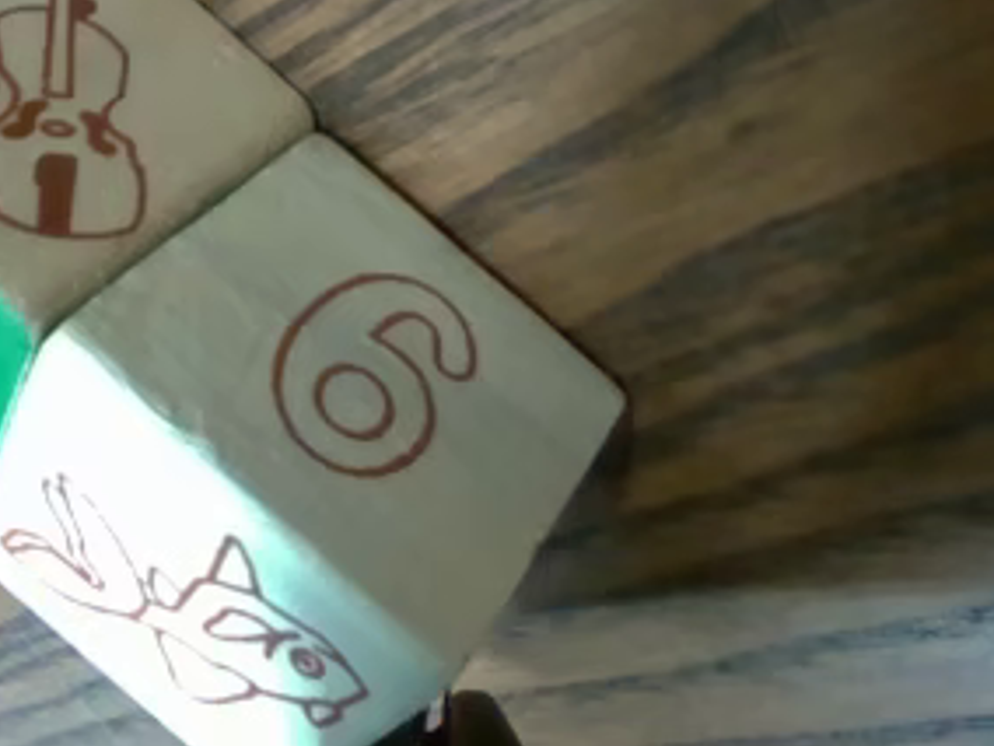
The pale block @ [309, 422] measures 32 millimeters across.
